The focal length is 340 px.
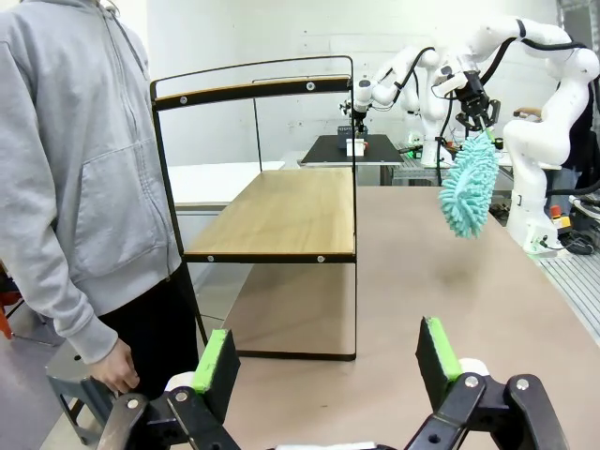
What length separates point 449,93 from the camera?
0.676 meters

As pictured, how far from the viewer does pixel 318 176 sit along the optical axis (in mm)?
656

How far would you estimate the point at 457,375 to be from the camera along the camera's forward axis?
0.100 metres

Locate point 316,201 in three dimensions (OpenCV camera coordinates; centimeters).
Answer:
(1.5, -6.4, 52.2)

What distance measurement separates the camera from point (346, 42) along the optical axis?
9.897 ft

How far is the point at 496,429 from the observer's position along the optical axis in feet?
0.289

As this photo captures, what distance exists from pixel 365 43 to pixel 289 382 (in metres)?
3.460

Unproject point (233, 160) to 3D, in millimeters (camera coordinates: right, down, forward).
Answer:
(-688, -771, 3074)

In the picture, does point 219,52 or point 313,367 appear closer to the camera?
point 313,367

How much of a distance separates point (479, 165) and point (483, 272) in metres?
0.202

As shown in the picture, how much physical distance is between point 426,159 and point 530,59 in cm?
232.5

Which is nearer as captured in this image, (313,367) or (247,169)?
(313,367)

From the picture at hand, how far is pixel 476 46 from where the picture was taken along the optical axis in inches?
25.30

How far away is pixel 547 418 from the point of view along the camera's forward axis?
0.071 metres

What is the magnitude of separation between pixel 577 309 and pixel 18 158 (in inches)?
43.95

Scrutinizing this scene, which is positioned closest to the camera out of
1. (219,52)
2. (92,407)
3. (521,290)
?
(521,290)

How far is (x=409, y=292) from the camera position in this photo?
21.85 inches

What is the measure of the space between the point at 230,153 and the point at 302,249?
2.824 metres

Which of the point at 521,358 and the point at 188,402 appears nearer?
the point at 188,402

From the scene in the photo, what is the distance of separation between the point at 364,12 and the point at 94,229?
11.323 ft

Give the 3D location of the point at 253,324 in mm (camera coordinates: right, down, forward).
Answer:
(-82, 127, 507)

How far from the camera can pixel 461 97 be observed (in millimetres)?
682

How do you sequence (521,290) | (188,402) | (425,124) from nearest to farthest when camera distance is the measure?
(188,402) < (521,290) < (425,124)
